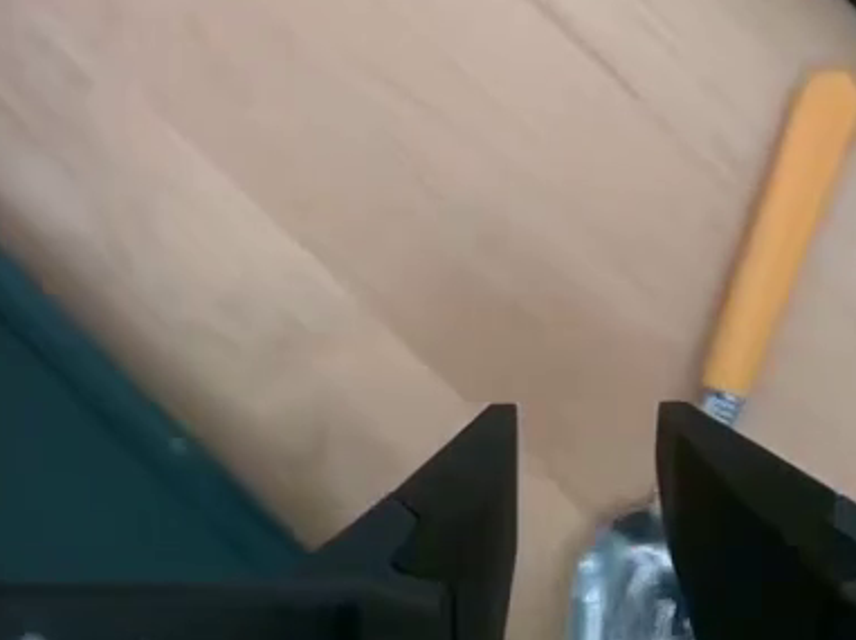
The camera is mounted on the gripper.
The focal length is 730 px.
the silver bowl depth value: 20 cm
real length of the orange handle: 10 cm
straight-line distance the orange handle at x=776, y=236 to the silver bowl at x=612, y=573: 11 cm
